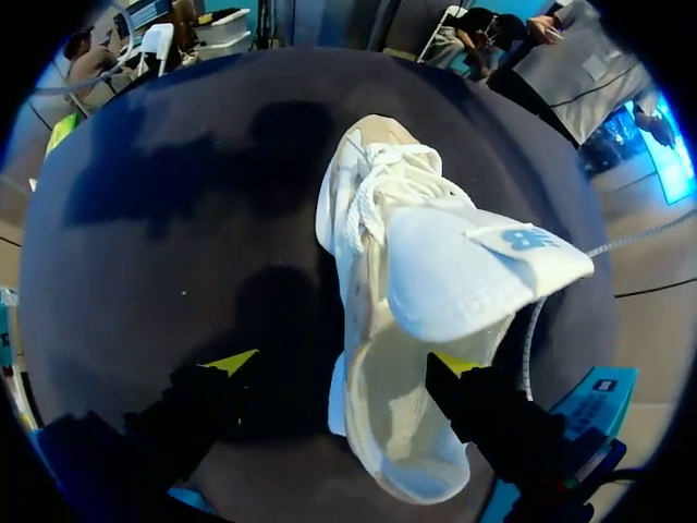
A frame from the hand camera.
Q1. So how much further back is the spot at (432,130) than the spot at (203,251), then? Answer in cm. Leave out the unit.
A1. 6.7

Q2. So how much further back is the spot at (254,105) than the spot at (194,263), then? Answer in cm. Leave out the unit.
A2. 3.6

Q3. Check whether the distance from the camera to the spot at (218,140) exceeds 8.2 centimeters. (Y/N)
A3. Y

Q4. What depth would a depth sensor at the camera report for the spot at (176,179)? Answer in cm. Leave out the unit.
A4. 18.4

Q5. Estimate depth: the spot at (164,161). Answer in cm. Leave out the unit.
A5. 18.4

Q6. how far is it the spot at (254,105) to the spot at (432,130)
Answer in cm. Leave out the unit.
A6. 22.7

